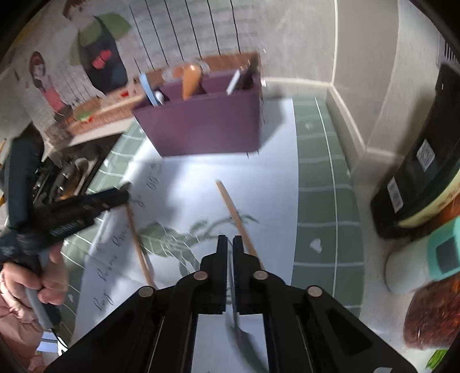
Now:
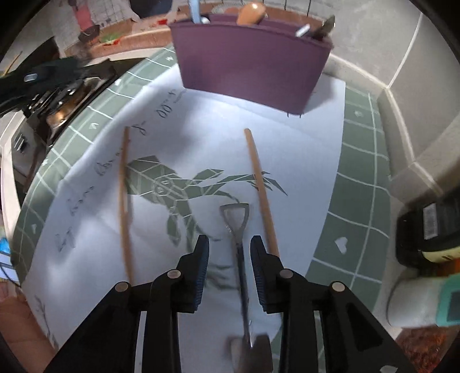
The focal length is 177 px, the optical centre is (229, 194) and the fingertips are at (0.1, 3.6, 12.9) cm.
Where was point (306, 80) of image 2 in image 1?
[249, 124]
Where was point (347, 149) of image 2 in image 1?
[304, 165]
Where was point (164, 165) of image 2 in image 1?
[165, 227]
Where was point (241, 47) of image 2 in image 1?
[192, 117]
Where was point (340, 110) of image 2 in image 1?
[292, 129]
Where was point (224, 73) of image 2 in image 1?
[188, 139]
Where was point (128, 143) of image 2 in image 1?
[132, 216]
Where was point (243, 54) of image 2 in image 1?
[195, 122]
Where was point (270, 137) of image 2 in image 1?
[237, 180]
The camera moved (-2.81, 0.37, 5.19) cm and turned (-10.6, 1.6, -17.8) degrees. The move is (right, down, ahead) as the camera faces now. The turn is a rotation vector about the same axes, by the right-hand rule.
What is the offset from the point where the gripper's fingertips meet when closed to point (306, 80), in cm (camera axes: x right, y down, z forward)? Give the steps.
Same point in image 1: (249, 124)
Lens distortion: too large to triangulate
Estimated depth: about 14.6 cm
Right of the camera: about 8.2 cm
Down from the camera: about -12.2 cm
Offset = (right, down, depth) - fingertips = (8.2, -12.2, 14.6) - (0.1, 3.6, 12.9) = (8.1, -15.8, 1.7) cm
Would closing now pinch that exact spot? no
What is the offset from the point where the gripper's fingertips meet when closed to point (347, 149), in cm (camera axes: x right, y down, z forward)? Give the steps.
Same point in image 1: (304, 165)
Lens distortion: too large to triangulate
Estimated depth: about 17.1 cm
Right of the camera: about 14.0 cm
Down from the camera: about -5.4 cm
Offset = (right, down, depth) - fingertips = (14.0, -5.4, 17.1) - (0.1, 3.6, 12.9) = (13.9, -9.0, 4.2) cm
Would closing now pinch that exact spot? no
